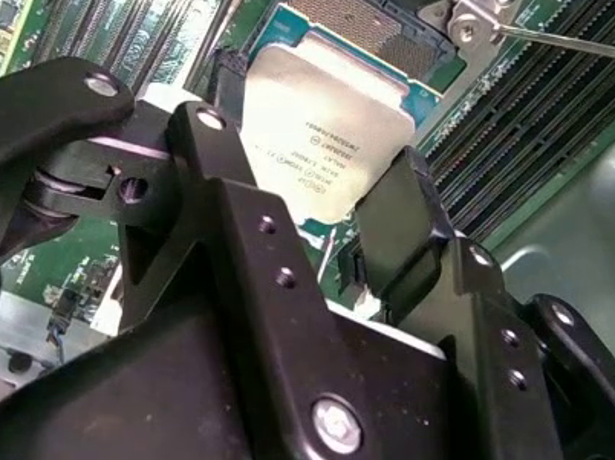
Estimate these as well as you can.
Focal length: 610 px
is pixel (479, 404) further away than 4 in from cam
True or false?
False
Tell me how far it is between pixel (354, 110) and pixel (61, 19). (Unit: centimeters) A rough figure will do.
9 cm
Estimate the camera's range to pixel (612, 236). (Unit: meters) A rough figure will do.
0.19 m
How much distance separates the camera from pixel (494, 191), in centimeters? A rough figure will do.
21 cm
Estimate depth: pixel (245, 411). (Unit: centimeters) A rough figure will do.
7 cm
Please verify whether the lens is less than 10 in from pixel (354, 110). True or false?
True
